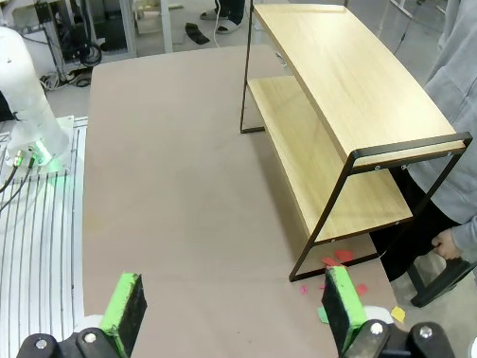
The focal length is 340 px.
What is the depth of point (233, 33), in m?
2.740
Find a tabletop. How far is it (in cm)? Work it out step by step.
Location: (177, 186)
Edge pixels: (83, 246), (279, 215)
Size in the image = sqrt((279 - 83)^2 + (246 - 215)^2) = 198 px
Physical size: about 41.7 cm
Distance from the camera = focal length * physical size / size in the image = 340 * 41.7 / 198 = 71.6 cm
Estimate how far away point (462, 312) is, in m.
1.273
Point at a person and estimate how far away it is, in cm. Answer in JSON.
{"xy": [449, 244], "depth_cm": 72.3}
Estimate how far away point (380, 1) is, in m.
3.393
